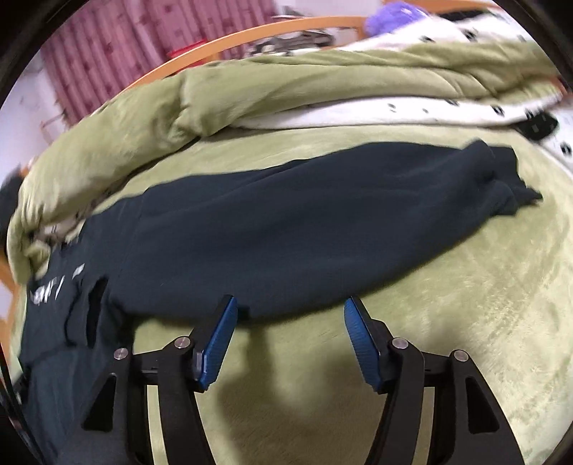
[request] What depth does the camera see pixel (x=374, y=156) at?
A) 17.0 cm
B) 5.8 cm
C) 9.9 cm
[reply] A)
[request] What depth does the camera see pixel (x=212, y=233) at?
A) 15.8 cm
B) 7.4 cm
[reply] A)
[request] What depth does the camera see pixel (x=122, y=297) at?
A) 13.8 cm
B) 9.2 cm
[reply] A)
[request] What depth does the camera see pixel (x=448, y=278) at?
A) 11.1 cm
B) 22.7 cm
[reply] A)
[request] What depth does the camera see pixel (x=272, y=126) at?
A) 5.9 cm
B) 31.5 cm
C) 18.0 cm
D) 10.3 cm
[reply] B)
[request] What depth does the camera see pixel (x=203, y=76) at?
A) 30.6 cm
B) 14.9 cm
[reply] A)
